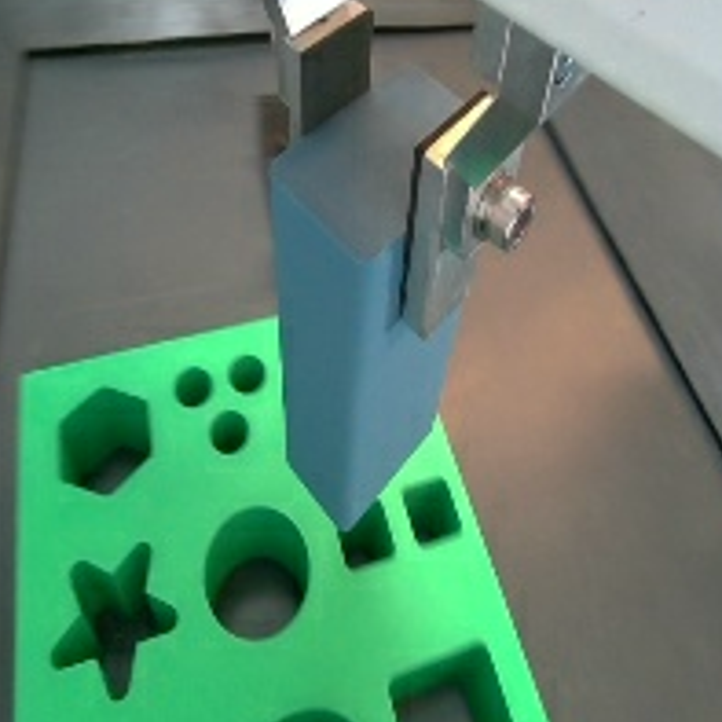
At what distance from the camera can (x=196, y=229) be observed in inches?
18.07

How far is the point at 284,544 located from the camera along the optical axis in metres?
0.32

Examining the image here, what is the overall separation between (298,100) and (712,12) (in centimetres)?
9.0

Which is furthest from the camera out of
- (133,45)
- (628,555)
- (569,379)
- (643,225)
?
(133,45)

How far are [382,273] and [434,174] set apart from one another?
0.02 metres

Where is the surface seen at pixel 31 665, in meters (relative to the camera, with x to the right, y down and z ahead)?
(-0.148, 0.103, 0.251)

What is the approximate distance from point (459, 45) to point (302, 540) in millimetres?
495

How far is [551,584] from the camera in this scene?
0.36 meters

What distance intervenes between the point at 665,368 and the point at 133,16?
53.6 cm

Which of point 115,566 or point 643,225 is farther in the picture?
point 643,225

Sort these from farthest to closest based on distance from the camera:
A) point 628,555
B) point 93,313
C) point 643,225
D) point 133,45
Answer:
point 133,45, point 643,225, point 93,313, point 628,555

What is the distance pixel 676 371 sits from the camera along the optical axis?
17.80 inches

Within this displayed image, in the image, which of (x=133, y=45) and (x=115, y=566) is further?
(x=133, y=45)

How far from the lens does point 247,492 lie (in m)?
0.30

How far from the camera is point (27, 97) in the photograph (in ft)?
1.68

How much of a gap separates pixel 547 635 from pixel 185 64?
49.8cm

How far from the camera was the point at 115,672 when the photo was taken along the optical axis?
298 millimetres

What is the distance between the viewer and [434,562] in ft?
0.98

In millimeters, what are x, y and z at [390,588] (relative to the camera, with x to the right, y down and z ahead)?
(15, 86, 290)

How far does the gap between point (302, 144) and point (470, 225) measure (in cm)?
4.5

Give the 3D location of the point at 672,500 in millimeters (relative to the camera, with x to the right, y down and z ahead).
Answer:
(212, 71, 397)

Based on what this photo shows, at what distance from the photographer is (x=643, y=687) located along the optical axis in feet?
1.09

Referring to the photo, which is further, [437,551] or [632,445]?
[632,445]
